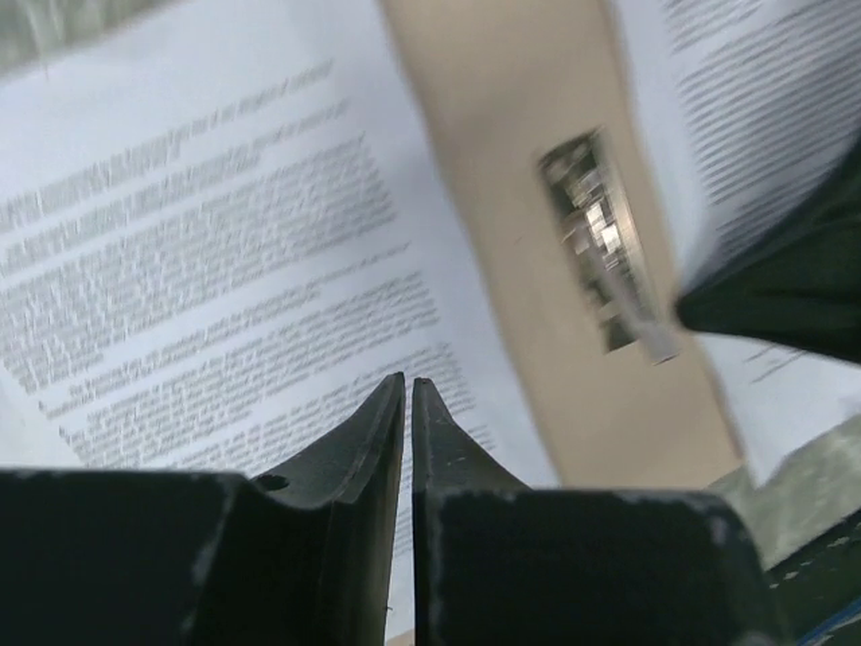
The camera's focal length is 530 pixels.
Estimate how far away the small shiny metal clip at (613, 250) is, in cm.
24.5
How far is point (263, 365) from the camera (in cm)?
22.0
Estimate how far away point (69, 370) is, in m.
0.205
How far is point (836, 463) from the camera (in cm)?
30.9
